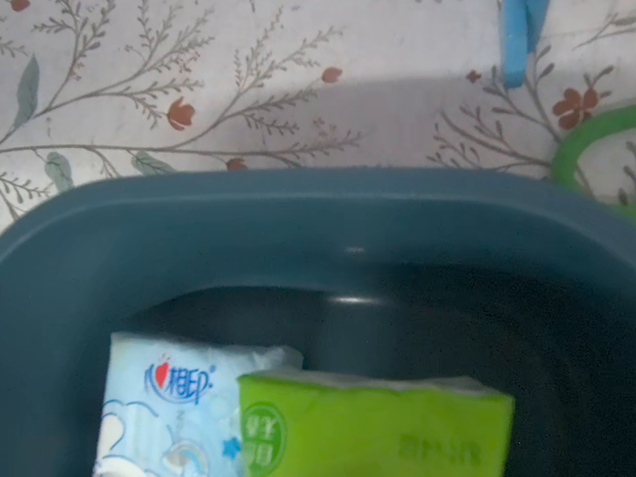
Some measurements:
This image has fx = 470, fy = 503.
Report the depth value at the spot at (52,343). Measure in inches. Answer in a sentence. From the viewpoint of this photo, the spot at (52,343) is 5.0 inches away.
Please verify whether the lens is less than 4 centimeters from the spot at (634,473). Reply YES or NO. NO
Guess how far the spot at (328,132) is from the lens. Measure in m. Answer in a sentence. The camera is separated from the spot at (328,132) by 0.164 meters.
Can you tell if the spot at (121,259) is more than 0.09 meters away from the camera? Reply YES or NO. YES
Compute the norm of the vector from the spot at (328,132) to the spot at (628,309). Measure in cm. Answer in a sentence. The Euclidean distance from the spot at (328,132) to the spot at (628,309) measures 10.9 centimeters.
